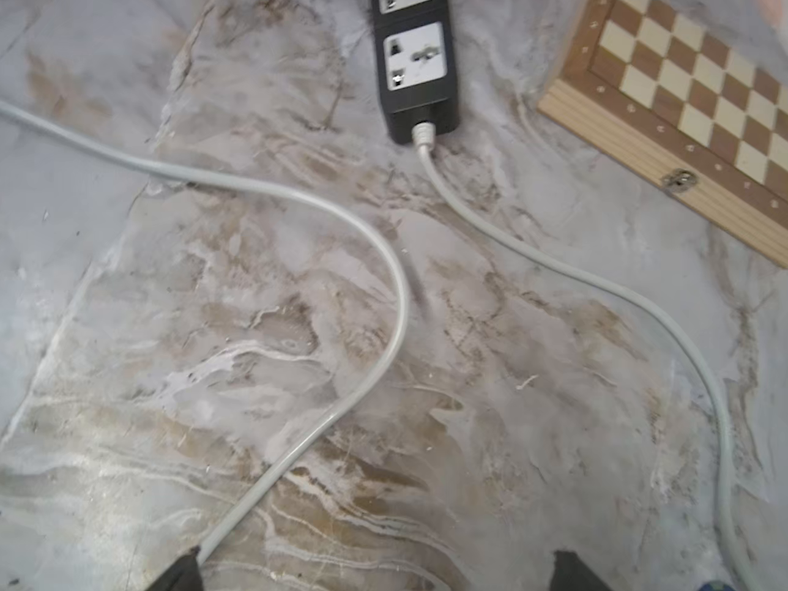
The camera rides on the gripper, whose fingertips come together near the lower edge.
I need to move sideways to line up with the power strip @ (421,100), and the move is 0.024 meters right.
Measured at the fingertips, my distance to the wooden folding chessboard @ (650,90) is 0.356 meters.
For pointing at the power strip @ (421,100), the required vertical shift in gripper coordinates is up.
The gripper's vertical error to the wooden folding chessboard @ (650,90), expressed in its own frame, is 0.107 meters up.
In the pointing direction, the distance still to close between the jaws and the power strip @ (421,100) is 0.221 meters.
